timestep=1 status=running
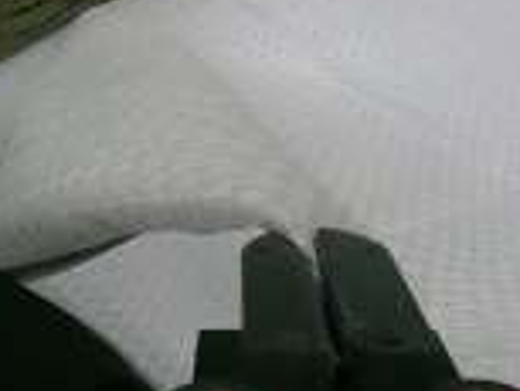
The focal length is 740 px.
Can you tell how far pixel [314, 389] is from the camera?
Looks like 80 mm.
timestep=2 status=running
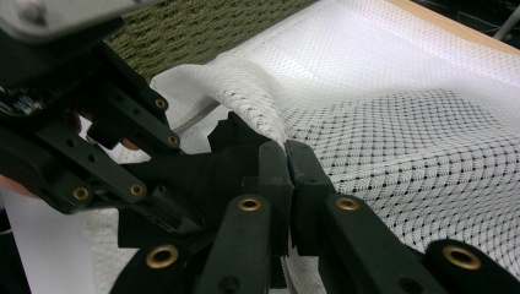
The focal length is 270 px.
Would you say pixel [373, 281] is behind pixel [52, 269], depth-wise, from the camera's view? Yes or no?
No.
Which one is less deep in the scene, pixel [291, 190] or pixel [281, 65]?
That's pixel [291, 190].
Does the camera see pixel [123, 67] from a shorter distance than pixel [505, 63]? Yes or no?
Yes.
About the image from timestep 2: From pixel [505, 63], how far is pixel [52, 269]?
Best guess: 504 mm.
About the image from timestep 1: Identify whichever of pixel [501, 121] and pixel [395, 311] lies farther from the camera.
That's pixel [501, 121].
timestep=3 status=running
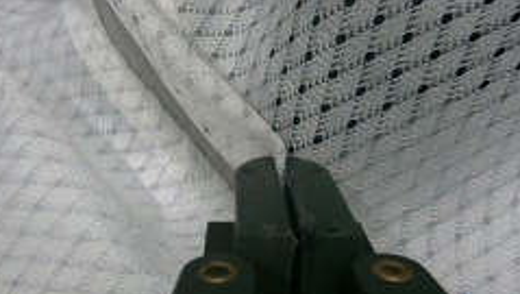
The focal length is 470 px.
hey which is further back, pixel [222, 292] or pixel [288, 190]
The more distant is pixel [288, 190].
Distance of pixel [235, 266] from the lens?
Estimated at 74 mm.
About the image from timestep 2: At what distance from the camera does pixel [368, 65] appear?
Its depth is about 323 mm.
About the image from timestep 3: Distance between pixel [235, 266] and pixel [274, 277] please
Just about 10 mm.
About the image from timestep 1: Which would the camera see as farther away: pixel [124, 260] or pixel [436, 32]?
Looks like pixel [436, 32].
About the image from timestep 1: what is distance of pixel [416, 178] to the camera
Roughly 288 mm from the viewpoint.
